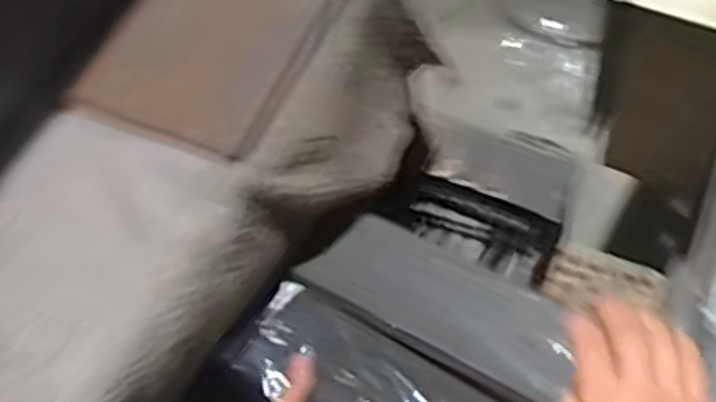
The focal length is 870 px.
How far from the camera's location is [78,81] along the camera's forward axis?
0.731 m

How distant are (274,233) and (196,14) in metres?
0.229

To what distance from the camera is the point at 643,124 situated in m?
1.311

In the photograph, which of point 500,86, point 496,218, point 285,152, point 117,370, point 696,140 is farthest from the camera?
point 500,86

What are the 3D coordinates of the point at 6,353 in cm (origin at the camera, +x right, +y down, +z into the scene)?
(-23.8, 10.4, 63.6)

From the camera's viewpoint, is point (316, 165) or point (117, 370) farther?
point (316, 165)

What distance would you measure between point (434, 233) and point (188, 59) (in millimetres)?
379

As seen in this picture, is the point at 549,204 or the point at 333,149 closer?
the point at 333,149

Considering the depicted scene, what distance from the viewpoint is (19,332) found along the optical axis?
0.637 m

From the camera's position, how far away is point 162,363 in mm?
652

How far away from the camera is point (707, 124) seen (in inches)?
50.33

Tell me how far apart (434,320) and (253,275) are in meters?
0.176

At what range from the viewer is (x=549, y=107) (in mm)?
1877

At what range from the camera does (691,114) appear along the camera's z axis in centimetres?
127.6

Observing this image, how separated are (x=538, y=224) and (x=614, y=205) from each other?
2.451 ft

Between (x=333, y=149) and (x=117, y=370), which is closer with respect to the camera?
(x=117, y=370)

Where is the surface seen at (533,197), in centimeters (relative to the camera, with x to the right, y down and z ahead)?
(20.4, -0.3, 100.3)

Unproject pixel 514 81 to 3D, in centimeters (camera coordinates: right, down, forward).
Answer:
(34.6, -26.4, 189.5)

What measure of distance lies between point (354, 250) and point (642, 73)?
706mm

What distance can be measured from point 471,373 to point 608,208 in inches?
41.87

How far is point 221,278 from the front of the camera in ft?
2.217

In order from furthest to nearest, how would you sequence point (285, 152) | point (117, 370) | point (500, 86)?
point (500, 86)
point (285, 152)
point (117, 370)

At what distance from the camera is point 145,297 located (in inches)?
25.33
